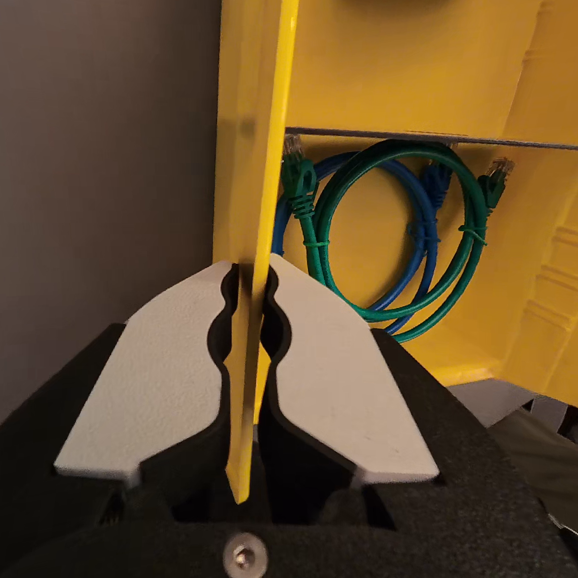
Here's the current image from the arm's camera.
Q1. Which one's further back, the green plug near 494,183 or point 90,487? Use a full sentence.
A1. As for the green plug near 494,183 and point 90,487, the farther away is the green plug near 494,183.

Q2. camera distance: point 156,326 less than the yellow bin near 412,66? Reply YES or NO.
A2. YES.

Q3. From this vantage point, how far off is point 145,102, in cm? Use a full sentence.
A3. The scene depth at point 145,102 is 17.0 centimeters.

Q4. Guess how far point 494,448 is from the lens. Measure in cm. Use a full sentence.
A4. Point 494,448 sits 7.2 centimeters from the camera.

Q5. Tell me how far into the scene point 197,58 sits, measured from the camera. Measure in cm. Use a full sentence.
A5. The camera sees point 197,58 at a depth of 17.2 centimeters.

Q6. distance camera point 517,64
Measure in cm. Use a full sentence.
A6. Point 517,64 has a depth from the camera of 23.7 centimeters.

